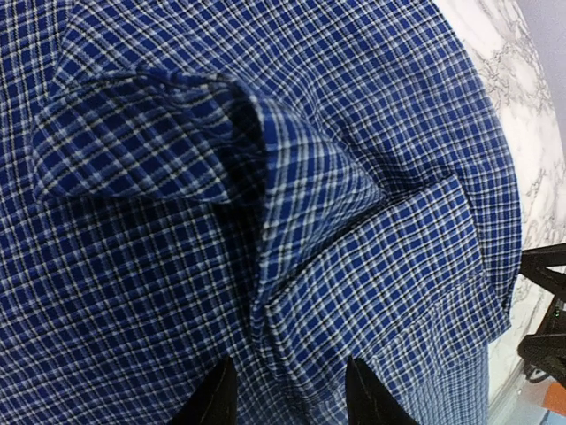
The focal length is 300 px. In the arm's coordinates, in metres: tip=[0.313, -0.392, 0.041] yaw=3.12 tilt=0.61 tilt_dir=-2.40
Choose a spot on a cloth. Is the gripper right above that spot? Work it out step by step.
Cloth: at (271, 185)
Going straight down, the gripper lands at: (291, 373)
Gap right in the picture ≈ -0.014 m
Gap up in the picture ≈ 0.061 m
Picture right, in the arm's axes = (cos(yaw), sin(yaw)) = (cos(3.12), sin(3.12)) = (-1.000, 0.022)
Picture up, in the arm's axes = (-sin(yaw), cos(yaw)) = (-0.022, -1.000)
Move = gap right · picture right + gap up · picture up = -0.014 · (-1.000, 0.022) + 0.061 · (-0.022, -1.000) = (0.013, -0.061) m
New position = tip + move = (0.313, -0.392) + (0.013, -0.061) = (0.326, -0.453) m
Length of the move = √(0.013² + (-0.061)²) = 0.062 m
Lined up (within 0.02 m)? 0.062 ≥ 0.02, so no
